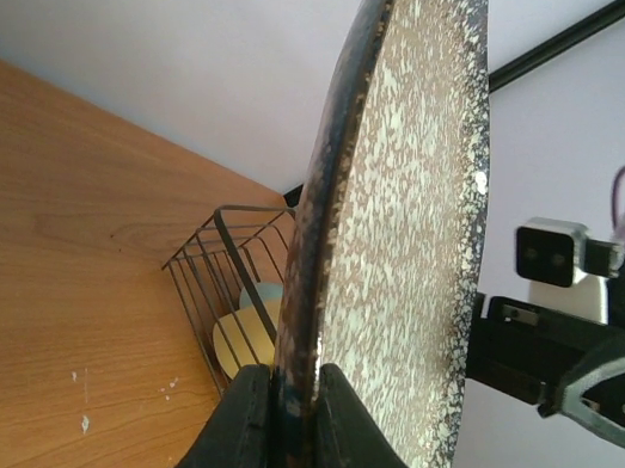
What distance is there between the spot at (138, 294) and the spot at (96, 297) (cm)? 5.9
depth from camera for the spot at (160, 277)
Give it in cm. 53.4
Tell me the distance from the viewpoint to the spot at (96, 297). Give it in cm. 43.0
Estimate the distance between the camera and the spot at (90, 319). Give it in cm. 41.1
